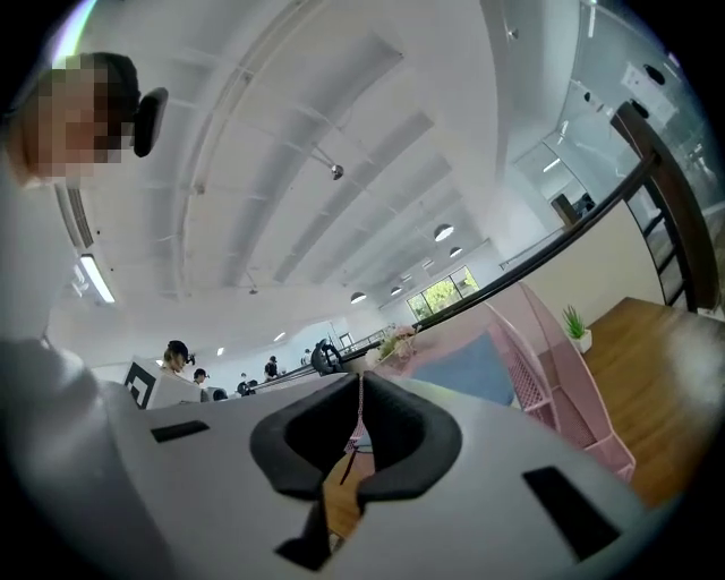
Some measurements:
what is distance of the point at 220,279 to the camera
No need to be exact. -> 3.3m.
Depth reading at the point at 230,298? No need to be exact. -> 3.7m.
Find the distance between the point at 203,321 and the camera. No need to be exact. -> 3.3m.
